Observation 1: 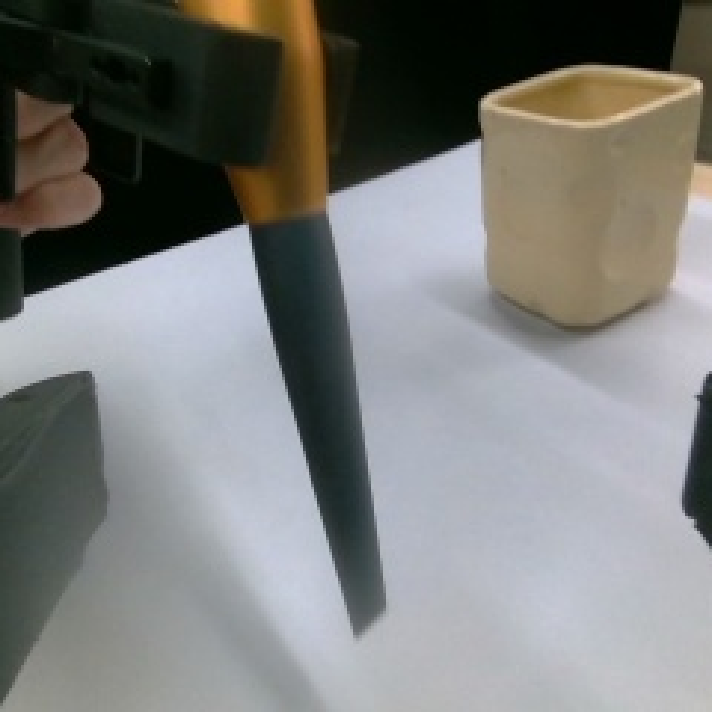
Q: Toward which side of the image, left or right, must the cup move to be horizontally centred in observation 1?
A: left
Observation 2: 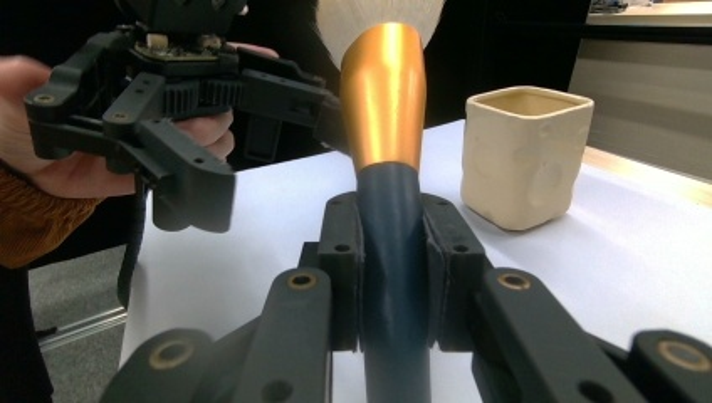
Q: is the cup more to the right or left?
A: right
